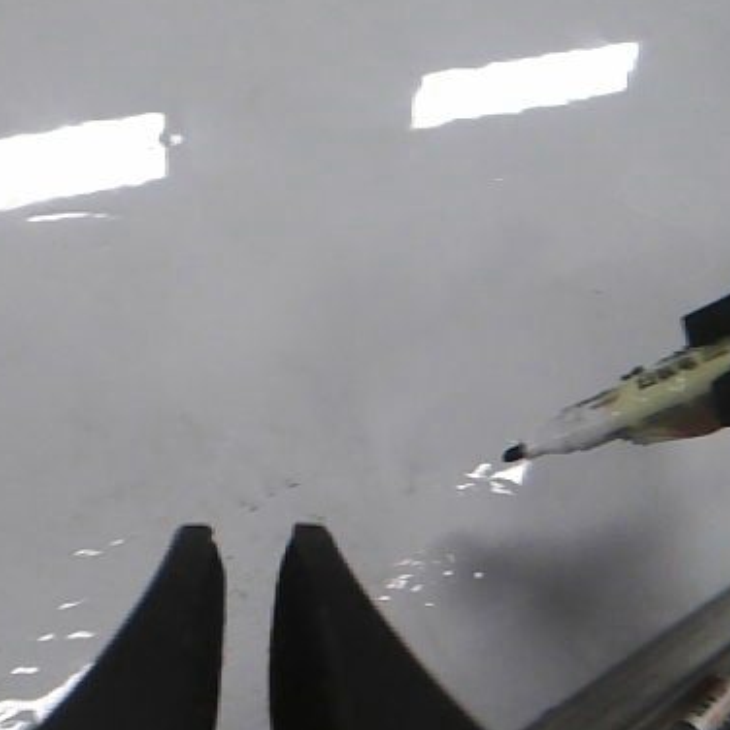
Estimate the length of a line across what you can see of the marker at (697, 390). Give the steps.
Actual span ≈ 2.6 cm
Edge pixels: (681, 350), (713, 430)
Apparent span = √((713 − 681)² + (430 − 350)²) = 86 px
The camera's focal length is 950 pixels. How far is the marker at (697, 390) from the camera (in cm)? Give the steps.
Depth = focal length × actual span ÷ apparent span = 950 × 2.6 ÷ 86 = 28.7 cm
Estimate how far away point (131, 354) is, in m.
0.321
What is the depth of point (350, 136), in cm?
40.4
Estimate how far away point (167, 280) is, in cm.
33.7
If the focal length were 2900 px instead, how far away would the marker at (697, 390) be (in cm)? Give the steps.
Depth = focal length × actual span ÷ apparent span = 2900 × 2.6 ÷ 86 = 87.7 cm
